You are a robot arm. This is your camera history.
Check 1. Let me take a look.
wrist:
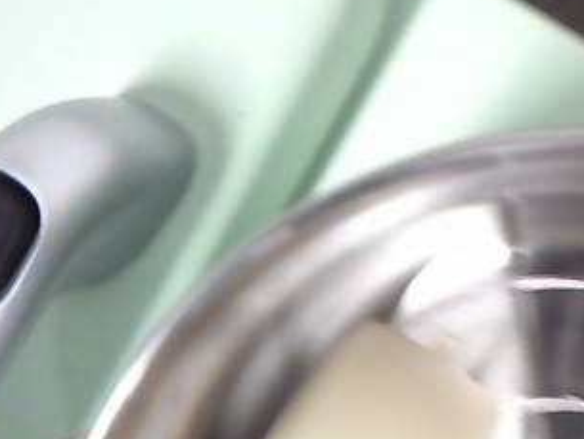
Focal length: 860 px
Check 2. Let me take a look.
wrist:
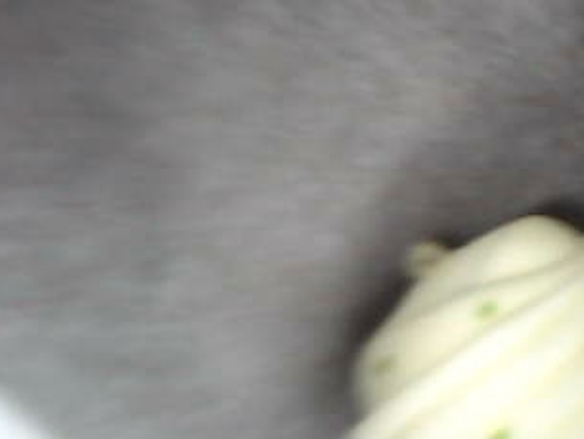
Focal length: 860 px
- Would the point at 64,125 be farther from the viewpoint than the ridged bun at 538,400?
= Yep
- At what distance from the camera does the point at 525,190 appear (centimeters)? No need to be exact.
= 14
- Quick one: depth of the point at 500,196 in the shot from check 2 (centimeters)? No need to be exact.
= 14
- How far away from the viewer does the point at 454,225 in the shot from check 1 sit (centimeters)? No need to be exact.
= 14
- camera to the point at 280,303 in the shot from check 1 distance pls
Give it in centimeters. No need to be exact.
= 14
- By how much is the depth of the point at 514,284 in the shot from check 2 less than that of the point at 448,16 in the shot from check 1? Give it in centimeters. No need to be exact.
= 8
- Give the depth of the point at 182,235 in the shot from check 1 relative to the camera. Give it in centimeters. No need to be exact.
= 18
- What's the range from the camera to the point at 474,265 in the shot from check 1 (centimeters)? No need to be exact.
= 15
